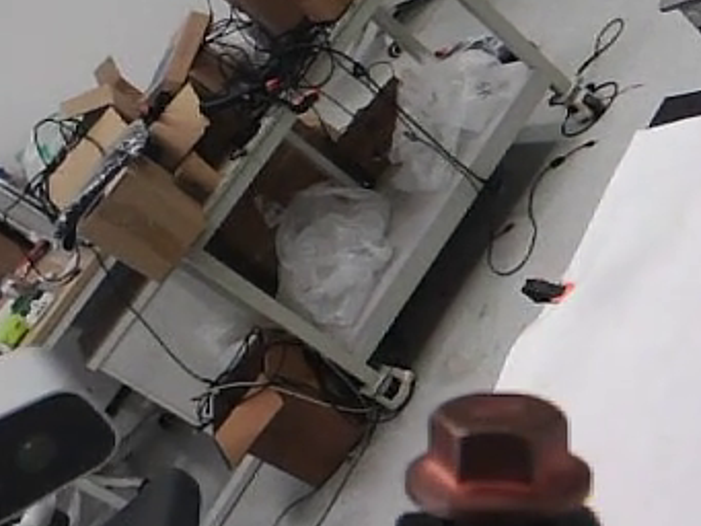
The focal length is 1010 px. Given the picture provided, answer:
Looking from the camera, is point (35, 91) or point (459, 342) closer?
point (459, 342)

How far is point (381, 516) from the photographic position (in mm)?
2147

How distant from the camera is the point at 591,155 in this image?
2.33 metres

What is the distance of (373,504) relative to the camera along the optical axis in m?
2.21

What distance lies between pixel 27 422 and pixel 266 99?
2200mm

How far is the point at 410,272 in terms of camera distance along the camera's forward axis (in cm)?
241.3

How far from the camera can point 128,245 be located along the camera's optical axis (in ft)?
6.78

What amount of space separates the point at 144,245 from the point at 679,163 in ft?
4.91

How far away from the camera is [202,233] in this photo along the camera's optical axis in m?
2.18

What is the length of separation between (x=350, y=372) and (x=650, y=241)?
170.9 cm

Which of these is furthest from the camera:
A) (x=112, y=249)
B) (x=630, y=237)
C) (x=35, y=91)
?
(x=35, y=91)

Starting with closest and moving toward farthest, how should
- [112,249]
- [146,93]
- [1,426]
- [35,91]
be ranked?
[1,426] → [112,249] → [146,93] → [35,91]

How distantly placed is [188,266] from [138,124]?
0.34 m

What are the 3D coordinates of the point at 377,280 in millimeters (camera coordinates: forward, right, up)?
(2448, 64, -42)

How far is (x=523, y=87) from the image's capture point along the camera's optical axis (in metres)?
2.46

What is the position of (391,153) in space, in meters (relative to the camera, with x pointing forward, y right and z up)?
(2.707, 0.110, 0.294)

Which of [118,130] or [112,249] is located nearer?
[112,249]

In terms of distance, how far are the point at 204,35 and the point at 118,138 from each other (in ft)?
1.07

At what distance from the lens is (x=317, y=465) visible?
2402 millimetres

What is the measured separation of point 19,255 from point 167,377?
113.8cm

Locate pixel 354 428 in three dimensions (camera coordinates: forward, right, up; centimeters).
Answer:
(241.4, 1.1, -39.2)

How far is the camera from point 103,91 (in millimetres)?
2667
